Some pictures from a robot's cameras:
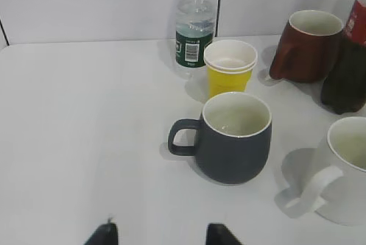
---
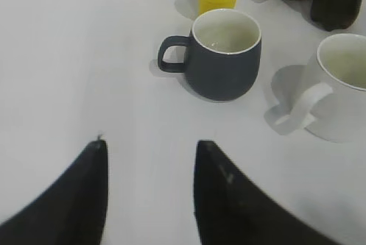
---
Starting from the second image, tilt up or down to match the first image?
up
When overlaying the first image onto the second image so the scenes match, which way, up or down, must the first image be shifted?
up
